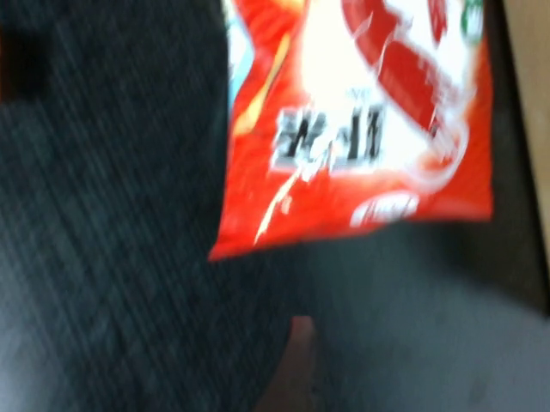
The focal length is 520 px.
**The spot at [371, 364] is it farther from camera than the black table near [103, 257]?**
yep

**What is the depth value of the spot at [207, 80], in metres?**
About 0.274 metres.

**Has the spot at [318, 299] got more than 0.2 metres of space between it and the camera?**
yep

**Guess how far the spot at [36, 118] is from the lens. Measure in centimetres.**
The spot at [36, 118] sits about 25.5 centimetres away.

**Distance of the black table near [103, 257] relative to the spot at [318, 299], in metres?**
Roughly 0.126 metres.

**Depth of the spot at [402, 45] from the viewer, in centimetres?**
Maybe 30.0 centimetres.

